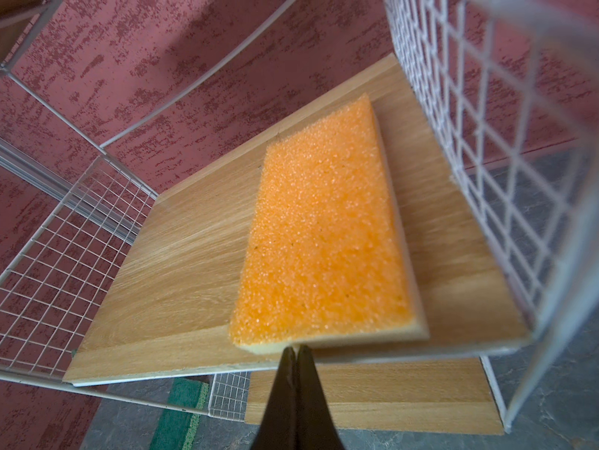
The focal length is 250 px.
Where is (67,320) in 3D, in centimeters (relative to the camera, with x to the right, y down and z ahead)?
(-53.0, 20.3, 56.4)

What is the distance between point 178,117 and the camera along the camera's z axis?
39.8 centimetres

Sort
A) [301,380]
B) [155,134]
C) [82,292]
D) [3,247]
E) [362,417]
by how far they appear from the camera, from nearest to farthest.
1. [301,380]
2. [362,417]
3. [155,134]
4. [3,247]
5. [82,292]

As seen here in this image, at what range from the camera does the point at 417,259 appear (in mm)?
96

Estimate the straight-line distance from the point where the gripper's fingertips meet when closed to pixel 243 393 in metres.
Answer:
0.342

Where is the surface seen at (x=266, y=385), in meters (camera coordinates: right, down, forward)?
(-0.047, 0.210, 0.358)

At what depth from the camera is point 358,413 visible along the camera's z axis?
11.29 inches

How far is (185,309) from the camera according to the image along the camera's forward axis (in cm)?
15.9

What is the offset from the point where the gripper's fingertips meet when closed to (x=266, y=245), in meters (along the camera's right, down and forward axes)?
(-0.012, -0.039, 0.024)

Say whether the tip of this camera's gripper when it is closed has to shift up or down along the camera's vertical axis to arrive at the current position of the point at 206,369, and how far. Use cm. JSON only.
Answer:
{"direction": "down", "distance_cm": 2.0}

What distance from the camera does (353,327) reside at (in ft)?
0.265

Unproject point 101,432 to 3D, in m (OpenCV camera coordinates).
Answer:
(-0.386, 0.377, 0.488)

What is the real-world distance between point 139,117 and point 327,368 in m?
0.458

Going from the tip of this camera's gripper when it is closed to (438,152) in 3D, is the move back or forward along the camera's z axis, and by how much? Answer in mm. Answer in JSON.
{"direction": "forward", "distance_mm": 22}

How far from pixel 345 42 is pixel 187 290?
29.9 cm

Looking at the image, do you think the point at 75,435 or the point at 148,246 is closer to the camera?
the point at 148,246

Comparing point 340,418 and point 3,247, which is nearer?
point 340,418

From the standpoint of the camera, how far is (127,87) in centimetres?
36.7

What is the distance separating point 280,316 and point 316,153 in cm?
8.0

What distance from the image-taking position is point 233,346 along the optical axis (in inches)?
4.82

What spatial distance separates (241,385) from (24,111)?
0.589 m

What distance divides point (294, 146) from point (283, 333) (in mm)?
98

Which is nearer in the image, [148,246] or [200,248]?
[200,248]

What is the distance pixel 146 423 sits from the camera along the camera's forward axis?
446mm

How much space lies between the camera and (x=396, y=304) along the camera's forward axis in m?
0.077

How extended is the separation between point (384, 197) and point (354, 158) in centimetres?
2.8

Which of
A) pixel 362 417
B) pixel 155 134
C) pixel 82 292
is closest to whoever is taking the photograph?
pixel 362 417
